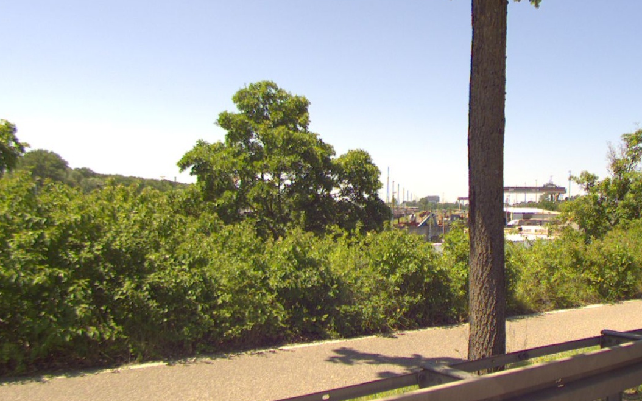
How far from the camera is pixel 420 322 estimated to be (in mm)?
8169

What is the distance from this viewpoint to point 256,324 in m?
6.70

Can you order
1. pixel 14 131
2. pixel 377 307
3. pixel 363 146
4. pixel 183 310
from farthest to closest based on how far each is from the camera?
pixel 363 146
pixel 14 131
pixel 377 307
pixel 183 310

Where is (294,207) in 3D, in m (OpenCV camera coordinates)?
(-0.60, 0.16, 14.16)

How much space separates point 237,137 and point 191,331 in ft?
29.9

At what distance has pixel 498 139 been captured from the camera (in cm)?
427

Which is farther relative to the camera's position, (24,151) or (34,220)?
(24,151)

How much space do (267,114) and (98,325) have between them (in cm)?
968

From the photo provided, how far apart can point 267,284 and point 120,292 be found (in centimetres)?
170

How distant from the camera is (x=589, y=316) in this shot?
9551mm

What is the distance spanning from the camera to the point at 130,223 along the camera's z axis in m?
6.94

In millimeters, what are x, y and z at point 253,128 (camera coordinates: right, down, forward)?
(-1545, -1599, 14335)

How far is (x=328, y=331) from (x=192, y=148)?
7.74 m

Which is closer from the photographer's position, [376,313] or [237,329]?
[237,329]

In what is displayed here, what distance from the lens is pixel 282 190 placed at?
14.6 meters

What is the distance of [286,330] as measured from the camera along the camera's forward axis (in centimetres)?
698

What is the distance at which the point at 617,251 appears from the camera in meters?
12.6

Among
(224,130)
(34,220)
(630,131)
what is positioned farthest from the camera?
(630,131)

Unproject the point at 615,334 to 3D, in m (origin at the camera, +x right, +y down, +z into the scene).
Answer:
(4.05, 1.76, 8.00)

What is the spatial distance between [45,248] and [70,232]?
30 centimetres

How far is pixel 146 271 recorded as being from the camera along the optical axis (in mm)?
6355

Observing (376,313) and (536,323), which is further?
(536,323)

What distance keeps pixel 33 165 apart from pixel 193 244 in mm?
1770
